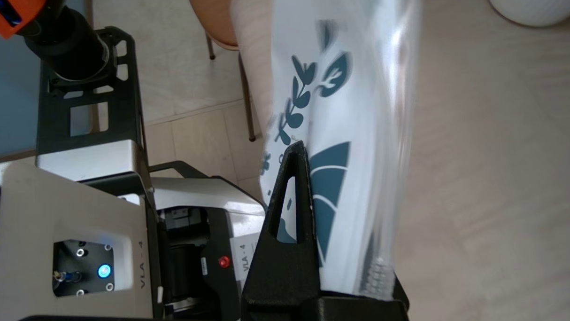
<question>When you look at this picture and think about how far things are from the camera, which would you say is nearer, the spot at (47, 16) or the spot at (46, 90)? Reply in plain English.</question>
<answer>The spot at (47, 16) is closer to the camera.</answer>
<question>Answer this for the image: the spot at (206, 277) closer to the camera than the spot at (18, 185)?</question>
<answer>no</answer>
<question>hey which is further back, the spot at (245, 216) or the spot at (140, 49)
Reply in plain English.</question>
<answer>The spot at (140, 49) is the more distant one.</answer>
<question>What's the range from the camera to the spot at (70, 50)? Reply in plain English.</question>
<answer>That's 441 mm.</answer>
